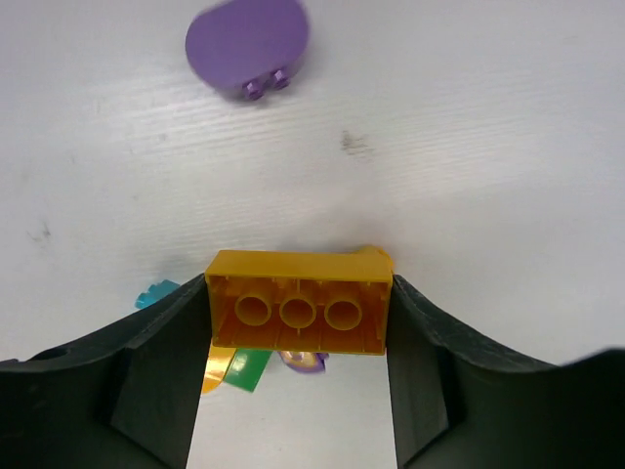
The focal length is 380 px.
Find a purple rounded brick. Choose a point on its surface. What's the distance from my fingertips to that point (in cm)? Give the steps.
Where the fingertips would meet: pixel (294, 284), depth: about 14.9 cm
Purple rounded brick: pixel (244, 43), depth: about 17.8 cm
Ahead = object depth - fingertip depth = 17.8 - 14.9 = 2.9 cm
Right of the fingertips: about -2.5 cm
Down from the fingertips: about -11.0 cm
Distance = sqrt(ahead^2 + right^2 + down^2) = sqrt(2.9^2 + (-2.5)^2 + (-11.0)^2) = 11.6 cm
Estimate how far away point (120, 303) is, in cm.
23.5
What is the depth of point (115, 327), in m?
0.09
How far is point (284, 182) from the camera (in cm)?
22.4
